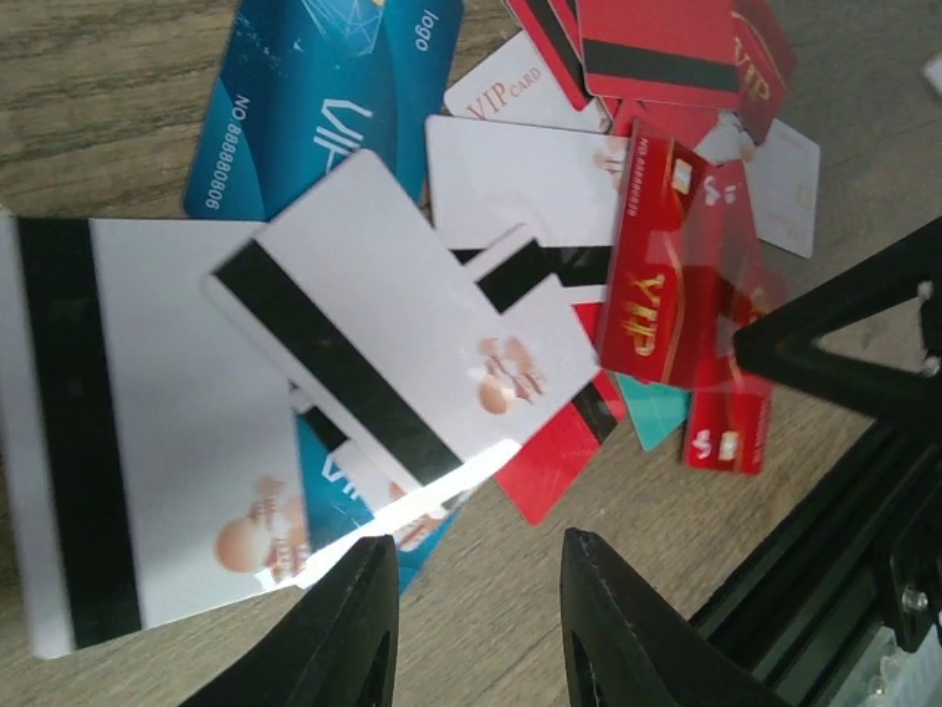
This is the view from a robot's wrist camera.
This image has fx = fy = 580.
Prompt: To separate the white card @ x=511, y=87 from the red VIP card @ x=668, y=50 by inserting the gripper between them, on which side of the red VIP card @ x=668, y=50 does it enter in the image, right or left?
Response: left

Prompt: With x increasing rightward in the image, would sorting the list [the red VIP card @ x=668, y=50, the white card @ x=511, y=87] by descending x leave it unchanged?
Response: yes

